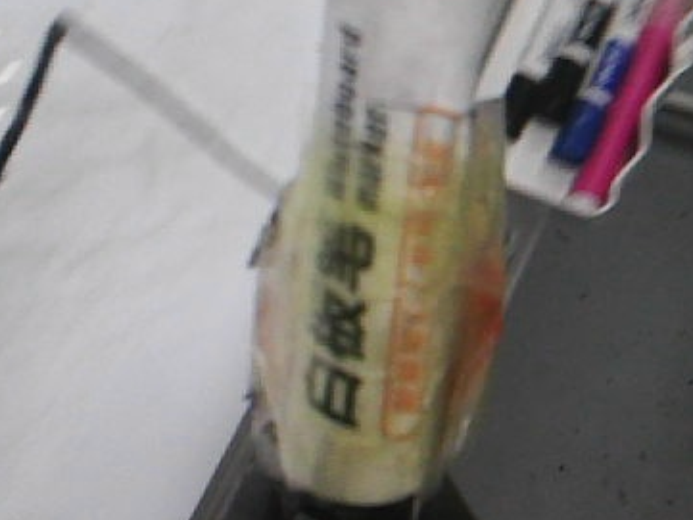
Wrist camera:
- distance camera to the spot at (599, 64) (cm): 42.9
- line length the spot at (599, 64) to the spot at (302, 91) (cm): 21.6
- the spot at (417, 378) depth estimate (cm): 9.3
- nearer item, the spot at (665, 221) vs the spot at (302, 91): spot at (302, 91)
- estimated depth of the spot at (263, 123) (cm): 25.4
